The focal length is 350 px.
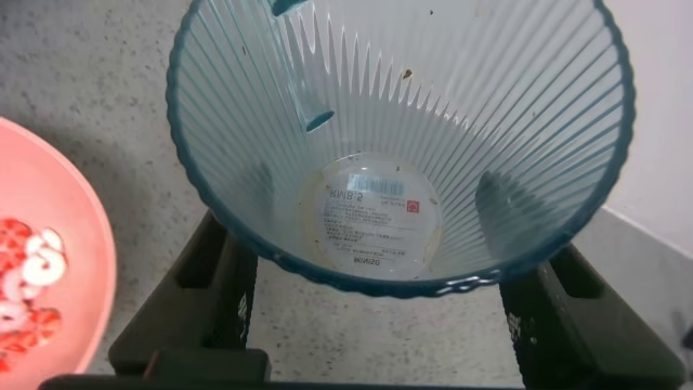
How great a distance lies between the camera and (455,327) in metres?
0.308

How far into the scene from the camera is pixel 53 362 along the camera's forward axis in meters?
0.156

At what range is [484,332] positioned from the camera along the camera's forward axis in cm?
32.4

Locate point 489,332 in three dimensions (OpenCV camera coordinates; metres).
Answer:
(0.137, 0.124, 0.327)

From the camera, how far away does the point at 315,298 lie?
25.3 centimetres

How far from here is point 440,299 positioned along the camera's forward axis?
0.311 meters

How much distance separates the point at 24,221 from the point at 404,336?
0.822 feet

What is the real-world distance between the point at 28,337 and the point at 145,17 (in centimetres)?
22.2

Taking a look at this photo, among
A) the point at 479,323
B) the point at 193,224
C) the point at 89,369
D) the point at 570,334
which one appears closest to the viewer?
the point at 570,334

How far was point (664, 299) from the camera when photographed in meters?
0.529

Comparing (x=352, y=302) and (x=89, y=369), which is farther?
(x=352, y=302)

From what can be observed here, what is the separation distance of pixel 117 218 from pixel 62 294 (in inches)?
2.04

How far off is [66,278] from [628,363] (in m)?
0.219

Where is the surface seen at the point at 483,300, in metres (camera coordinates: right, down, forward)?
(0.134, 0.098, 0.337)

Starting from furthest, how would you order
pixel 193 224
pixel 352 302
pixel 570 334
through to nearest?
pixel 352 302 → pixel 193 224 → pixel 570 334

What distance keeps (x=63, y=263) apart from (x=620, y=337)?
0.723 feet

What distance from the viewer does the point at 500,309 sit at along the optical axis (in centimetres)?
34.5

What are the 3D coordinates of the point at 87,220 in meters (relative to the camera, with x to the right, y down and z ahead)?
(-0.110, 0.009, 0.149)

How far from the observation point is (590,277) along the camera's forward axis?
8.1 cm

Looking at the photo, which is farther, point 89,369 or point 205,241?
point 89,369

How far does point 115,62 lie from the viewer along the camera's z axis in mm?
238

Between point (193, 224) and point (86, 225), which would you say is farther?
point (193, 224)

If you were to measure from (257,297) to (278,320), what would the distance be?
0.069 ft
